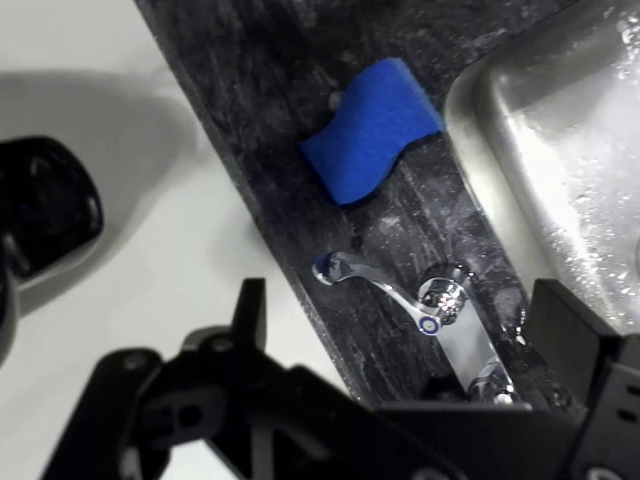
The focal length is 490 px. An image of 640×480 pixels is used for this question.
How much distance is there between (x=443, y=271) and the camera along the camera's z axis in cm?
43.7

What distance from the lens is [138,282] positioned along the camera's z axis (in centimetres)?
29.8

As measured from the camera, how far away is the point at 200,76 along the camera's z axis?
0.39 metres

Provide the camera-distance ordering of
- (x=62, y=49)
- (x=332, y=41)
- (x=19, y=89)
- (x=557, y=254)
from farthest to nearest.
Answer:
(x=557, y=254) > (x=332, y=41) > (x=62, y=49) > (x=19, y=89)

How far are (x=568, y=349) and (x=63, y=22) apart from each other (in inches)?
13.43

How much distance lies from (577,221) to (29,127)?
0.49 m

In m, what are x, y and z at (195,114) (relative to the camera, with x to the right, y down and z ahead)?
(-0.097, -0.097, 0.376)

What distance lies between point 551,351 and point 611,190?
1.340 ft

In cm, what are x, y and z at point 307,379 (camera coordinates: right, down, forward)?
(-0.2, 2.7, 9.5)

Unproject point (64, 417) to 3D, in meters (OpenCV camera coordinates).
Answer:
(-0.134, 0.093, 0.252)

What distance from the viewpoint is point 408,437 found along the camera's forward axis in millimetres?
78

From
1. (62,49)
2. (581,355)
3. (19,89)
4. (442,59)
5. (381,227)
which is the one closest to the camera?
(581,355)

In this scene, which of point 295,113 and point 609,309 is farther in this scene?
point 609,309

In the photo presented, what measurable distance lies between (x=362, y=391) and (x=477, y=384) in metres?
0.12

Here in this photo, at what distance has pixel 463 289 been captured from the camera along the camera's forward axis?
1.406 ft

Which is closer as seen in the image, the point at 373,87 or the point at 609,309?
the point at 373,87

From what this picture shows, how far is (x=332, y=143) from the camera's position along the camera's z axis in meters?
0.42

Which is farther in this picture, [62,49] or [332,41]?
[332,41]

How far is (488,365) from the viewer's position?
451 mm

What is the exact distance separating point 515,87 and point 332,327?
0.29 meters

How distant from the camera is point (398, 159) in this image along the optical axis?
423 millimetres

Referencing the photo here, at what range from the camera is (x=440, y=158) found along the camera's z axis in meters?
0.41

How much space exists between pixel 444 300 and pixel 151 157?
0.26 m
